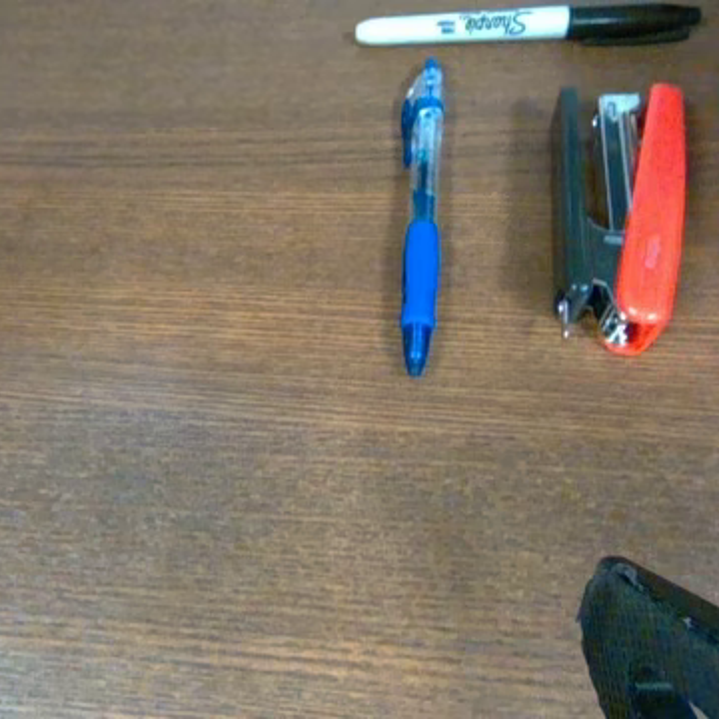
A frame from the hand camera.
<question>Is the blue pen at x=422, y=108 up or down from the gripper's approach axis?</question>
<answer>up</answer>
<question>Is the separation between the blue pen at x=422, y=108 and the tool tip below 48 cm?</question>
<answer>yes</answer>
